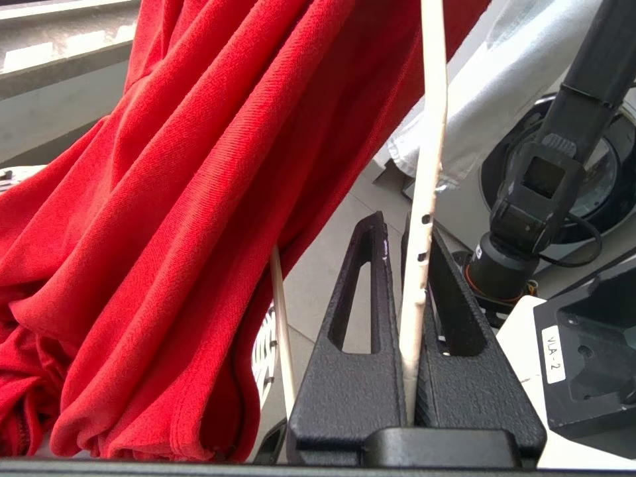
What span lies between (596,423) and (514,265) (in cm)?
36.9

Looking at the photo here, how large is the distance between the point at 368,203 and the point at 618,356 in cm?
122.2

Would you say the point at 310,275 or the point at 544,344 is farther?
the point at 310,275

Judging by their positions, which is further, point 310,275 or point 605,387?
point 310,275

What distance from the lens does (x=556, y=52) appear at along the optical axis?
56.2cm

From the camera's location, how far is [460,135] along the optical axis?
677mm

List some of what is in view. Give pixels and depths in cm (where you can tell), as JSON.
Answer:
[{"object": "washing machine", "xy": [627, 159], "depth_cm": 117.0}, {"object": "red cloth", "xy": [163, 198]}]

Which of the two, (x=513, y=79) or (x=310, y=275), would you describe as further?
(x=310, y=275)

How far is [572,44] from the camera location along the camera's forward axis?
0.554m

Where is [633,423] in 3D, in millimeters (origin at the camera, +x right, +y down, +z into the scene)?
(151, 89, 192)

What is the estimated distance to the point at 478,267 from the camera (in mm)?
570

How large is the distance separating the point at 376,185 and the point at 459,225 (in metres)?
0.340

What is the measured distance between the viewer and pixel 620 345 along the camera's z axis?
0.798 ft

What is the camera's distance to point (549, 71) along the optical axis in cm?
58.3

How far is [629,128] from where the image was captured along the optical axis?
1128 millimetres

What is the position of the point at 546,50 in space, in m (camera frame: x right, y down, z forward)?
(0.313, -0.258, 0.565)

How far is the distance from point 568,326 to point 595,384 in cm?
4.3

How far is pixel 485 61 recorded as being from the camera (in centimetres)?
62.3
